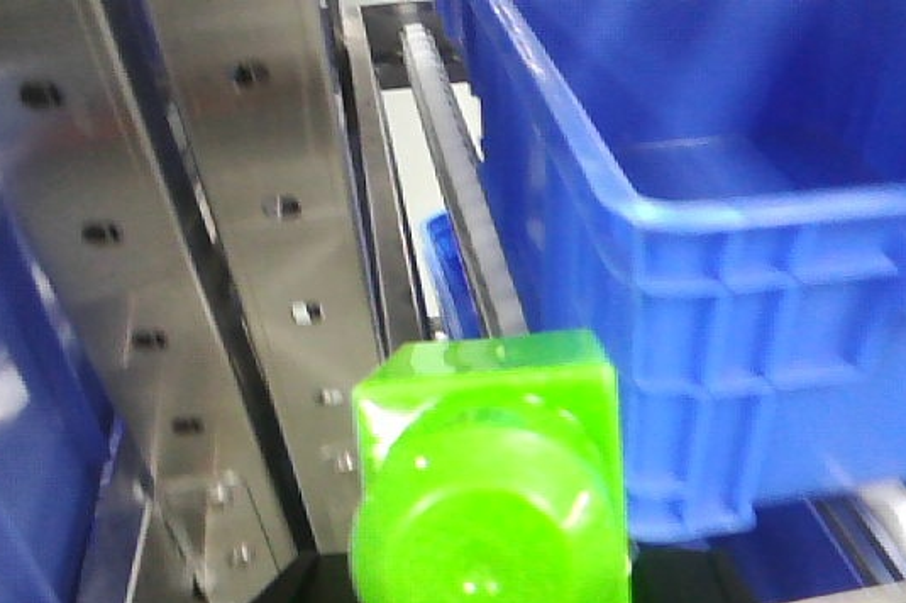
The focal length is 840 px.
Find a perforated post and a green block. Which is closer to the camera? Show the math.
Perforated post: at (231, 221), depth ≈ 30.1 cm
Green block: at (483, 541), depth ≈ 8.2 cm
Depths: 8.2 < 30.1
Closer: green block
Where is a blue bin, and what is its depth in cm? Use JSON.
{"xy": [788, 271], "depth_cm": 30.4}
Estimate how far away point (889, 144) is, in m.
0.650
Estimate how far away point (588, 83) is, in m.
0.673
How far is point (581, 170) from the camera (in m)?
0.317
